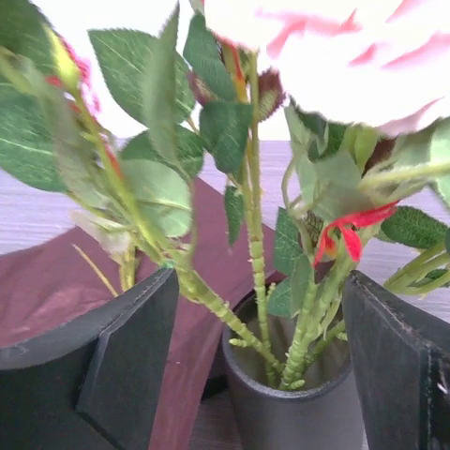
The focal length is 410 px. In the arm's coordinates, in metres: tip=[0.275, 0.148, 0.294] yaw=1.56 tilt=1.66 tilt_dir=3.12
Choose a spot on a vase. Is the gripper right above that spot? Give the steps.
Vase: at (307, 419)
Going straight down, the gripper lands at: (278, 369)
Error right in the image ≈ 0.011 m
Error up in the image ≈ -0.017 m
Image right, in the arm's axes = (cos(yaw), sin(yaw)) = (cos(1.56), sin(1.56)) = (0.011, 1.000)
Image up, in the arm's axes = (-sin(yaw), cos(yaw)) = (-1.000, 0.011)
Move = error right × image right + error up × image up = 0.011 × (0.011, 1.000) + (-0.017) × (-1.000, 0.011) = (0.017, 0.011) m
New position = tip + move = (0.275, 0.148) + (0.017, 0.011) = (0.292, 0.159) m
Distance to move = √(0.017² + 0.011²) = 0.02025 m
Lined up (within 0.02 m)? 0.02025 ≥ 0.02, so no
